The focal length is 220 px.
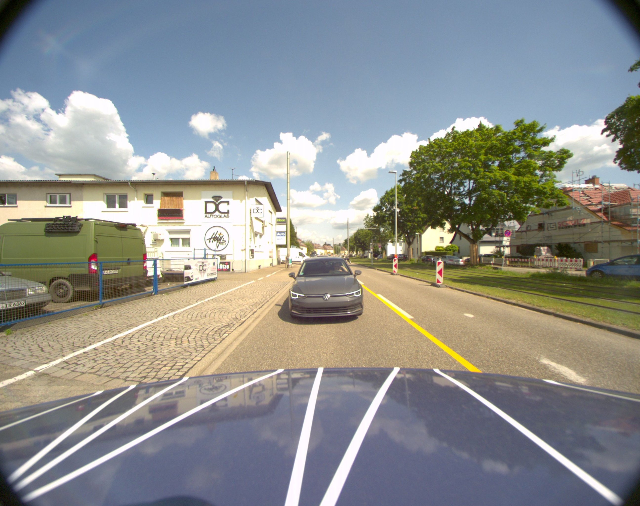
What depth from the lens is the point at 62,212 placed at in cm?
1792

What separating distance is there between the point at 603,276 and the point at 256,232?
71.1 feet

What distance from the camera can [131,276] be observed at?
7122 millimetres

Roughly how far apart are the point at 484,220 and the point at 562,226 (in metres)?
11.7

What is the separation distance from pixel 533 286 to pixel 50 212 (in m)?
33.2

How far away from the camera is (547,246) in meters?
29.1

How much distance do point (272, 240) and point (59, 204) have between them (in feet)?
57.2

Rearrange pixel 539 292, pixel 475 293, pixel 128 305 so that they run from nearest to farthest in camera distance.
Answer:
pixel 128 305, pixel 475 293, pixel 539 292

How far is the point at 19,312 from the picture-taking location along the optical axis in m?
4.82

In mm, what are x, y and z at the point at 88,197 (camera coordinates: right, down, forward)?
(-18539, -4641, 17915)

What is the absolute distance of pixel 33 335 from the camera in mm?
4558

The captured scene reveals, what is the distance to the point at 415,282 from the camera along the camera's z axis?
13.1 metres

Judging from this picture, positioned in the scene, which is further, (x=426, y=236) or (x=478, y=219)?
(x=426, y=236)

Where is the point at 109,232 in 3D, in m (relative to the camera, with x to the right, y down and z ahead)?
(-6.87, -0.76, 7.30)

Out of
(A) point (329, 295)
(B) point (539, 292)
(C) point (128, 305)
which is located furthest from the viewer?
(B) point (539, 292)

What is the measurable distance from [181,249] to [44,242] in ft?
38.9

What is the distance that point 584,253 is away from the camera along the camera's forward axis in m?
24.9

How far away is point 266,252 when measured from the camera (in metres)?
23.2

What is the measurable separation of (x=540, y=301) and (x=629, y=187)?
37689mm

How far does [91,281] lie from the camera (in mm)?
6632

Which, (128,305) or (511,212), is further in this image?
(511,212)

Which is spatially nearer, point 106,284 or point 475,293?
point 106,284

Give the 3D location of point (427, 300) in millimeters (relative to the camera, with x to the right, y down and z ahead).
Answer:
(3633, 1530, 7665)
